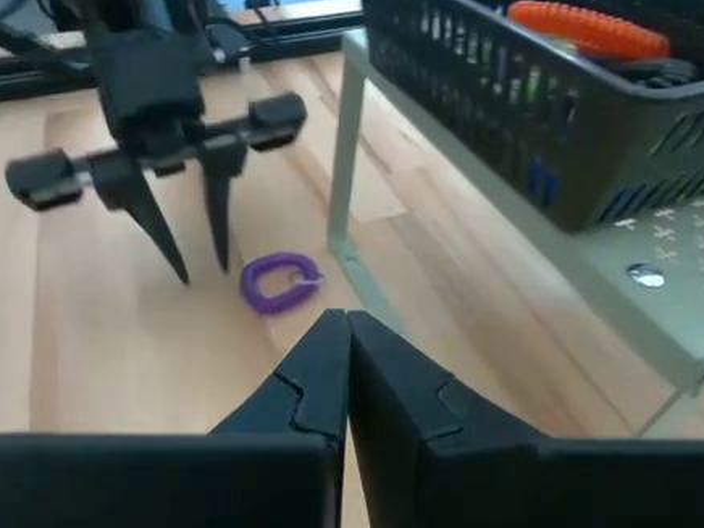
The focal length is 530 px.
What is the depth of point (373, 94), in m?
0.55
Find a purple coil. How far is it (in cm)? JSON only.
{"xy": [288, 260], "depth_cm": 36.2}
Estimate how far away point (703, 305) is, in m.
0.14
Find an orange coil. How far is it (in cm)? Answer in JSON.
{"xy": [604, 36], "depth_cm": 18.9}
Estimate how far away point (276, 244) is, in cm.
38.1
